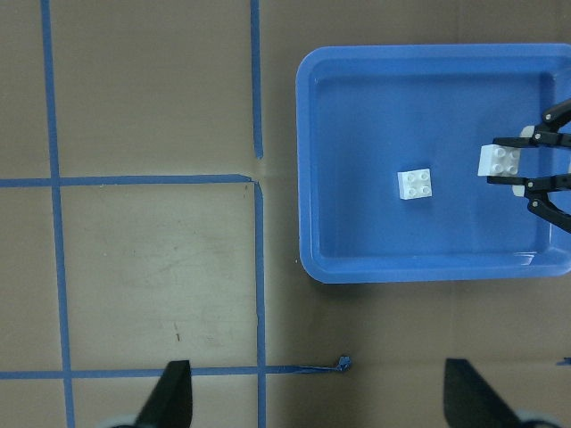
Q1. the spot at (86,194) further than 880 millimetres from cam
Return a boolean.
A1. False

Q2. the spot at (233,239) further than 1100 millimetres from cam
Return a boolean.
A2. False

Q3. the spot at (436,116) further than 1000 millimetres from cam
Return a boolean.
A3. False

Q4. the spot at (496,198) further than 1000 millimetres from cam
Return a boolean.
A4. False

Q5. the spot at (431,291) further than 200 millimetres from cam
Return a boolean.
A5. True

